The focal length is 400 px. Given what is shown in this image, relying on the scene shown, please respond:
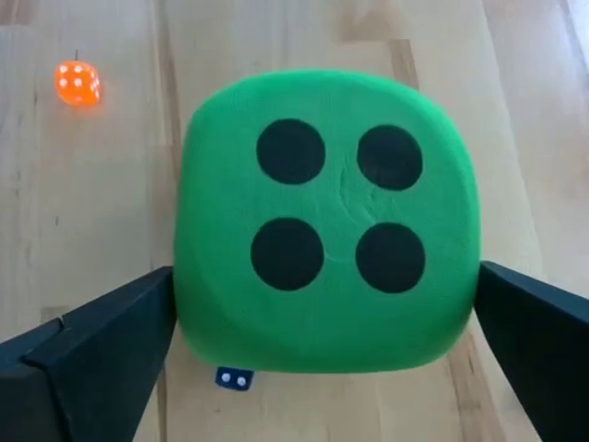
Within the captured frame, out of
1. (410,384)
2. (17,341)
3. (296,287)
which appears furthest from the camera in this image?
(410,384)

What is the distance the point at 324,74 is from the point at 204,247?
5.4cm

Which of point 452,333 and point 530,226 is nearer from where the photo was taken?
point 452,333

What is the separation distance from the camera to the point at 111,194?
17.1 cm

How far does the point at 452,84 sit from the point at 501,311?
13.9 cm

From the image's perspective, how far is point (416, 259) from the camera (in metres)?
0.096

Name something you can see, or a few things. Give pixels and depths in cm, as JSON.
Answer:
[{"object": "green die", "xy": [327, 253], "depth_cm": 9.5}]

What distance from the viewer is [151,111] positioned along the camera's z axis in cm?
18.0

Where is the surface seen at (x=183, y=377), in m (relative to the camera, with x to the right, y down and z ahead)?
(-0.045, 0.063, 0.160)

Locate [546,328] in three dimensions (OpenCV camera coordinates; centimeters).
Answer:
(5.1, 2.2, 8.0)

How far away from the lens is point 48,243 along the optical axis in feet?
0.541

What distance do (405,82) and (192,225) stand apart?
144 millimetres

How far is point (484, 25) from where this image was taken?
205 mm

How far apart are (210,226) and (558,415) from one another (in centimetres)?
8.3

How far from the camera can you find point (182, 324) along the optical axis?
0.327ft

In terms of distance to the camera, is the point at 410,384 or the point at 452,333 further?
the point at 410,384

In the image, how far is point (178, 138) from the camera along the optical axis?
0.586 ft

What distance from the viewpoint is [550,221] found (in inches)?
7.37
